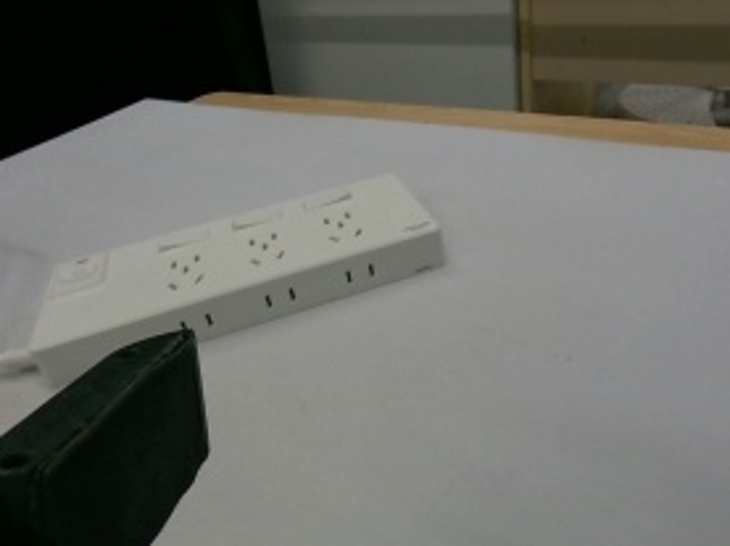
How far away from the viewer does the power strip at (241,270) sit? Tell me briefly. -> In camera coordinates, the power strip at (241,270) has a depth of 30.2 cm.
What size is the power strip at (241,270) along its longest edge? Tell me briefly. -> The length of the power strip at (241,270) is about 20.9 cm.
